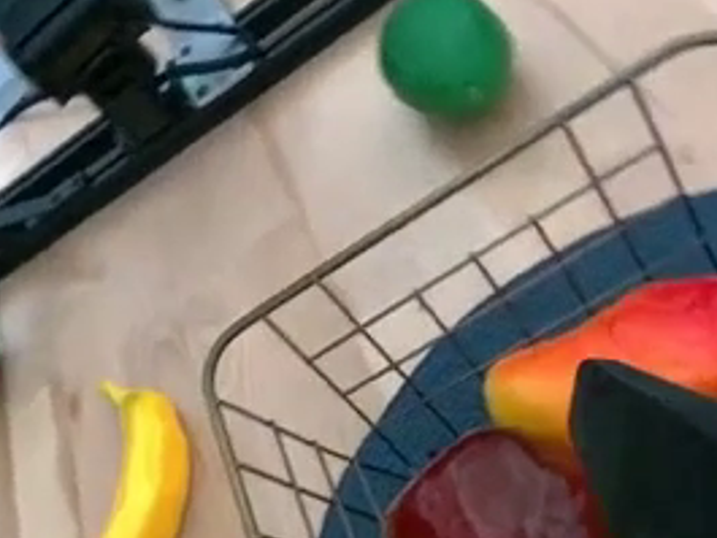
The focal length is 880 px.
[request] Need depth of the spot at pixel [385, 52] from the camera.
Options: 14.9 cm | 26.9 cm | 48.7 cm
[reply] 48.7 cm
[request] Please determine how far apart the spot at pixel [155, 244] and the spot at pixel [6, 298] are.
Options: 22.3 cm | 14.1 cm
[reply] 14.1 cm
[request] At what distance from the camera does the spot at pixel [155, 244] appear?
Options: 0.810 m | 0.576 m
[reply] 0.576 m
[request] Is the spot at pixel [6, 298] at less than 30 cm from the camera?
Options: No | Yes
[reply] No
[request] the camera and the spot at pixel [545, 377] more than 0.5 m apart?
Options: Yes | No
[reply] No
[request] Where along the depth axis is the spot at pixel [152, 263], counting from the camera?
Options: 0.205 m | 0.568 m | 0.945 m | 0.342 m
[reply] 0.568 m
